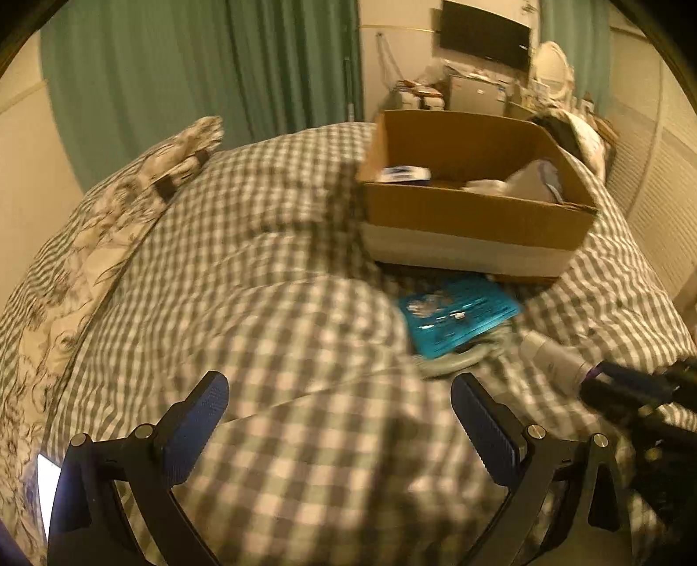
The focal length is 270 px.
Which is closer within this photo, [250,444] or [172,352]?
[250,444]

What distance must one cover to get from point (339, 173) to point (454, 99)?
1.588 m

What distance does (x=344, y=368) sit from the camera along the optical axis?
16.0 centimetres

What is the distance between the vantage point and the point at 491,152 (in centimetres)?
30.4

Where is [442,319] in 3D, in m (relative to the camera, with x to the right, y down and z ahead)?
(0.078, 0.030, 0.214)

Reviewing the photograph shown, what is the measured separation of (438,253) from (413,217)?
45 mm

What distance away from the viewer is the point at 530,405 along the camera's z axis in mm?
162

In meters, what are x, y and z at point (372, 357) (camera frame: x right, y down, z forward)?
(0.016, 0.050, 0.176)

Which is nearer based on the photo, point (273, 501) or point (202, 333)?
point (273, 501)

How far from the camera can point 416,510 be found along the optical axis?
9.5 centimetres

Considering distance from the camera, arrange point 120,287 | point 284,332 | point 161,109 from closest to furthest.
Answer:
point 284,332 → point 120,287 → point 161,109

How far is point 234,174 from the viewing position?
0.320 metres

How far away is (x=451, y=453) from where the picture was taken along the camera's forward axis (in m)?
0.129

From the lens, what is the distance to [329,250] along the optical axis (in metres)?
0.269

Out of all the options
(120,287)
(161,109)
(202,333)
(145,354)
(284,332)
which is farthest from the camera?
(161,109)

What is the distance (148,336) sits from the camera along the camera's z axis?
234 mm

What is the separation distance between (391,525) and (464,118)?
40.1cm

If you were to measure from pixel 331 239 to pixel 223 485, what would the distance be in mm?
236

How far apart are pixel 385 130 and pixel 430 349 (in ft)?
0.915

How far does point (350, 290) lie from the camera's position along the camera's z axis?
21.8 centimetres

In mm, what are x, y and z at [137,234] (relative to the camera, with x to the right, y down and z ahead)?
(-316, -78, 312)

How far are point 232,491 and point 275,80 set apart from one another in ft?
7.591

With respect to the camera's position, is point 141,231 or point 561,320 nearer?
point 561,320
